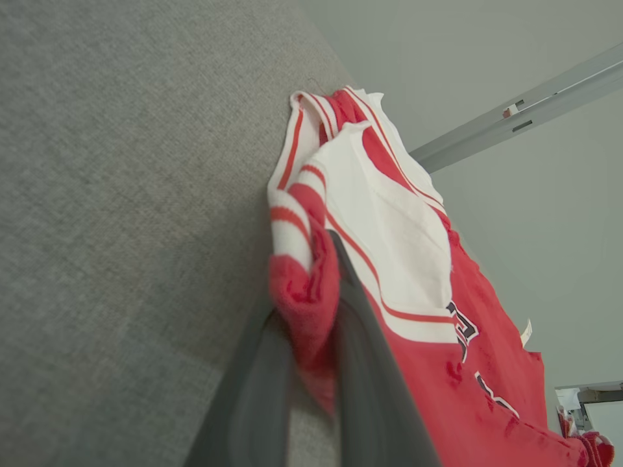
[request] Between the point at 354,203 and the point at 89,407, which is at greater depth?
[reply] the point at 354,203
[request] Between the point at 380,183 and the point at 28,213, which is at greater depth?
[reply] the point at 380,183
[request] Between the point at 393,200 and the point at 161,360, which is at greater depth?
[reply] the point at 393,200
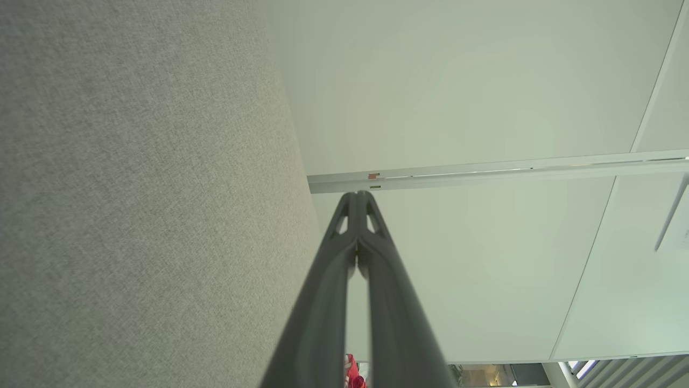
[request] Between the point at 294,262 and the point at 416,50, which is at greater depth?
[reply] the point at 416,50
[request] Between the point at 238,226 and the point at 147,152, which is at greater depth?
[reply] the point at 238,226
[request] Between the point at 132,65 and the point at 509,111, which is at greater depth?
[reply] the point at 509,111
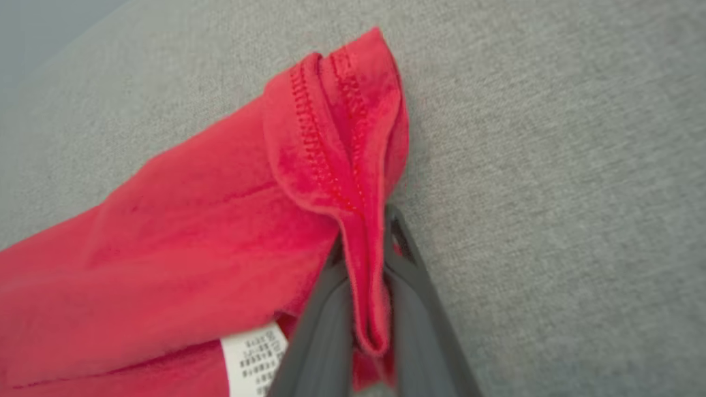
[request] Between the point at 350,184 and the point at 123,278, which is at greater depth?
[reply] the point at 123,278
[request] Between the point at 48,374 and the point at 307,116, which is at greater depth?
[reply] the point at 48,374
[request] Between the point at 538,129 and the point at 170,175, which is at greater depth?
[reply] the point at 170,175
